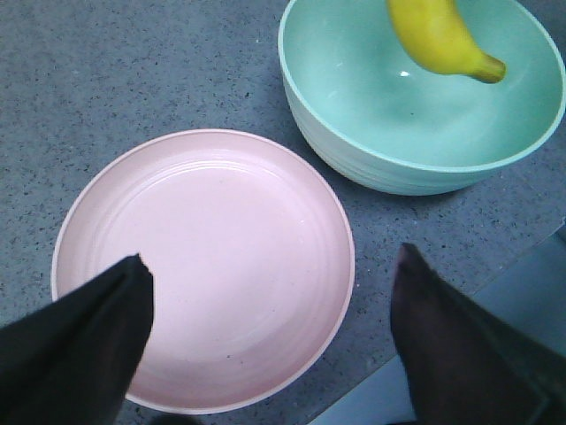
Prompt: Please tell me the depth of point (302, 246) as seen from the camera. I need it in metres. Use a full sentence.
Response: In camera coordinates, point (302, 246) has a depth of 0.32 m.

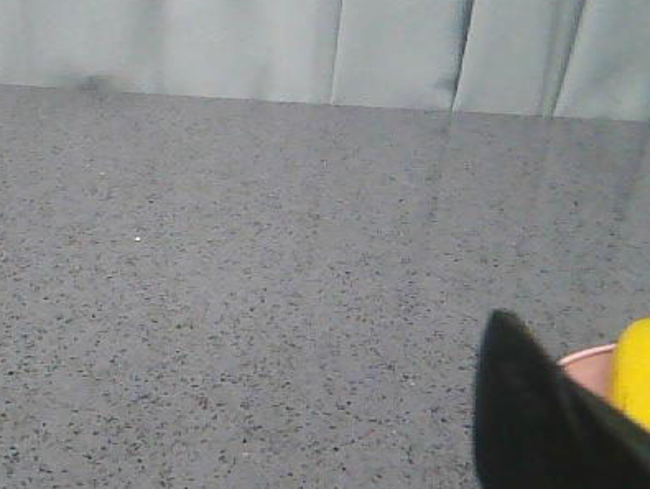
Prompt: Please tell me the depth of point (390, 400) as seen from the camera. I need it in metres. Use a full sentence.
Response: In camera coordinates, point (390, 400) has a depth of 0.40 m.

